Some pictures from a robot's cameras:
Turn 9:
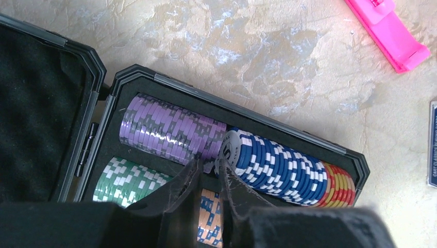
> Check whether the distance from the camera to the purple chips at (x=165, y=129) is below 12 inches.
Yes
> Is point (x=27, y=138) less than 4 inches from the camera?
No
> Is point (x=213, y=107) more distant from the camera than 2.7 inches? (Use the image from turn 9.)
Yes
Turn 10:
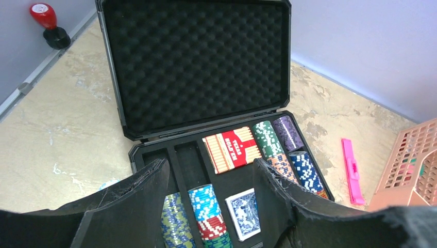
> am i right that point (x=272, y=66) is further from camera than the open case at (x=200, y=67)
Yes
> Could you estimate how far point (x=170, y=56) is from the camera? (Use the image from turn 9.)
Maybe 8.2 inches.
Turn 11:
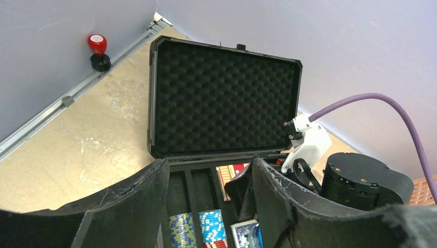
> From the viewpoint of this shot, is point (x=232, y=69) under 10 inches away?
No
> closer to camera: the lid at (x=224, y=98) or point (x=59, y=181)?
That would be point (x=59, y=181).
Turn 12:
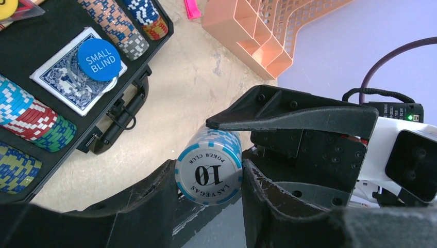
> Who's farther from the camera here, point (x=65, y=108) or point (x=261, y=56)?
Point (x=261, y=56) is the farther one.
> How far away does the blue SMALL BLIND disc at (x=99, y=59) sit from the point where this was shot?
10.4 inches from the camera.
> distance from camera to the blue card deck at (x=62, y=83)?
It's about 9.8 inches away.
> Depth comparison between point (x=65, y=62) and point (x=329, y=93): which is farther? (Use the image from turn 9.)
The more distant is point (x=329, y=93).
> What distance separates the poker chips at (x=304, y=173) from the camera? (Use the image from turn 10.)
About 16.2 inches from the camera.
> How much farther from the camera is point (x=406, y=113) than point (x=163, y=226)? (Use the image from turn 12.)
The gap is 4.5 inches.
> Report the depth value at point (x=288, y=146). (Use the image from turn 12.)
Approximately 7.0 inches.
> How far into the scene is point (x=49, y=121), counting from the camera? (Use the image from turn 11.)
15.6 inches, roughly.
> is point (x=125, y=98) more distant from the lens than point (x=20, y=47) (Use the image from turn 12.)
Yes
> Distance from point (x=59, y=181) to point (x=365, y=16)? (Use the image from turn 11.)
The distance is about 27.2 inches.
